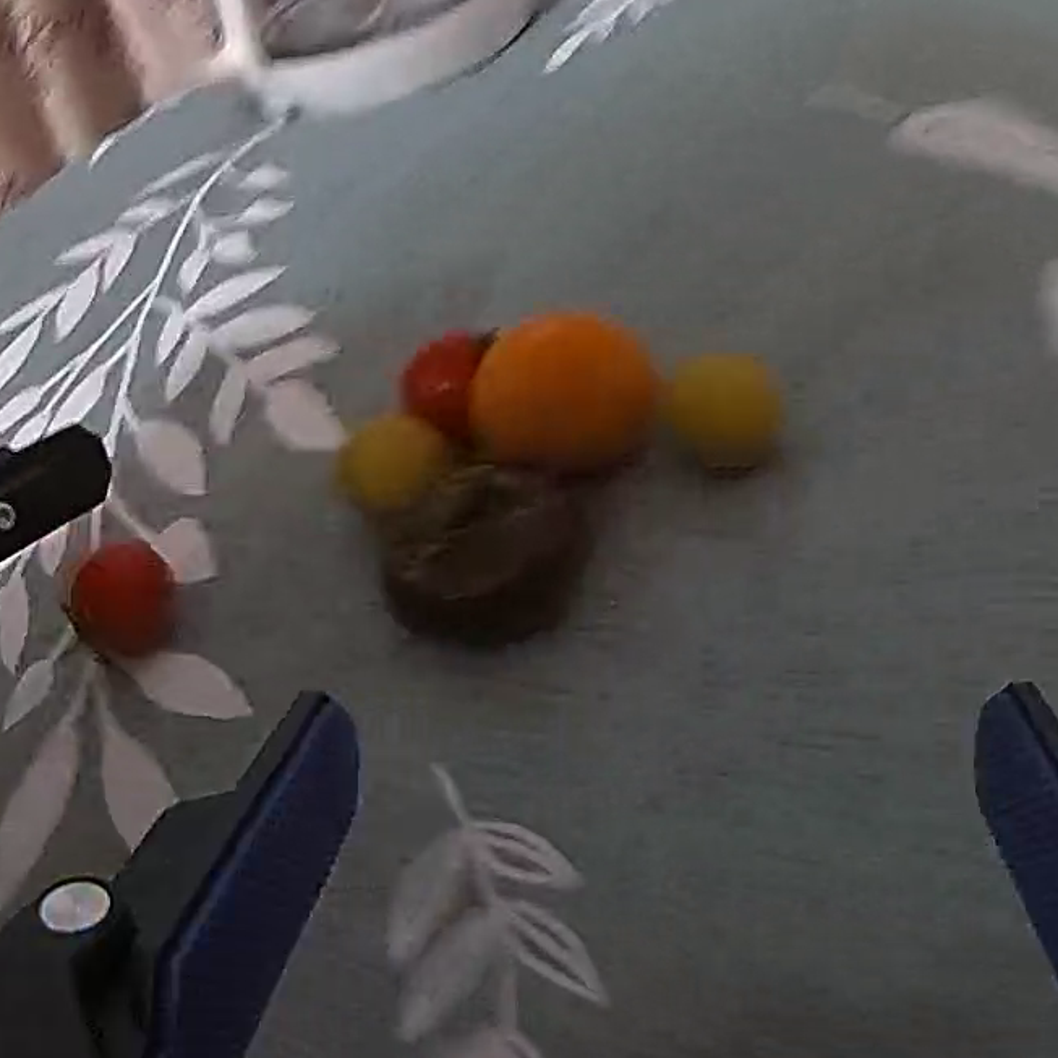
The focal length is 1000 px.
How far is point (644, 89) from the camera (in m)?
0.368
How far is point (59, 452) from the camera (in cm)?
18.0
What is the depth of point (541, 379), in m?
0.209
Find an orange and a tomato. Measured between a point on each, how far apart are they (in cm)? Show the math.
Orange: pixel (563, 388), depth ≈ 20.9 cm
Tomato: pixel (122, 593), depth ≈ 19.9 cm
Offset across the image ≈ 11.0 cm
Depth offset = 20.9 - 19.9 = 1.0 cm
Distance = √(offset across the image² + depth offset²) = √(11.0² + 1.0²) = 11.0 cm
